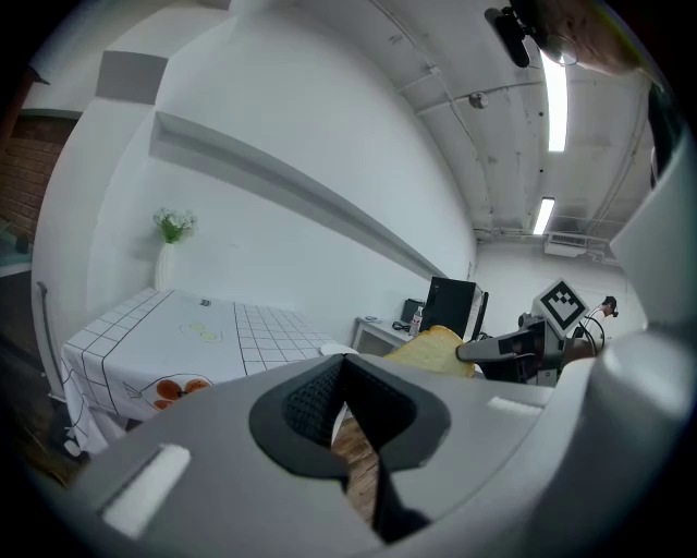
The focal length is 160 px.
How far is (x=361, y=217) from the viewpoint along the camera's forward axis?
109.9 centimetres

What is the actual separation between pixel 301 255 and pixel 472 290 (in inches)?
45.06

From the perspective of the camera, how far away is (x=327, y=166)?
2.614ft

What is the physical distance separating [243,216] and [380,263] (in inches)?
42.26

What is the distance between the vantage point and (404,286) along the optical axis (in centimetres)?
170.9

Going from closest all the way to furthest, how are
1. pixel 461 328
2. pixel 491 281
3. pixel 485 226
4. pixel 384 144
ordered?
pixel 461 328
pixel 384 144
pixel 485 226
pixel 491 281

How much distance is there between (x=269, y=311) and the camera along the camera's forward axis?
807mm

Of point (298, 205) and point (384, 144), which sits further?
point (384, 144)

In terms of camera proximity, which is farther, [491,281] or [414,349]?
[491,281]

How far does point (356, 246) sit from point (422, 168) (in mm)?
1191

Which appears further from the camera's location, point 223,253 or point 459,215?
point 459,215

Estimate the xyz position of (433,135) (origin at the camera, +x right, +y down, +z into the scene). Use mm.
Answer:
(1128, -1837, 1606)

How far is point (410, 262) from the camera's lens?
5.591 ft

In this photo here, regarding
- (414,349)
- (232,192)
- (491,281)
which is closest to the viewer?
(414,349)

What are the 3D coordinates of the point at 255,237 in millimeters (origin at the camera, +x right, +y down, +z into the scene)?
(-471, -201, 766)

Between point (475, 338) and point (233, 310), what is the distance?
1.722m

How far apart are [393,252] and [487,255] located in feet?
13.023

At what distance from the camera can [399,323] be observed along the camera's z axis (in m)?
1.263

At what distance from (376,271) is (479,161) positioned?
2.205m

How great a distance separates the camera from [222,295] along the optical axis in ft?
2.307

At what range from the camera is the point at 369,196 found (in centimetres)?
102.3

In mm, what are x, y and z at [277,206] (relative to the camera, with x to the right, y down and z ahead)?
(-378, -377, 808)

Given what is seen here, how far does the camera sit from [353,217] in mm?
1132
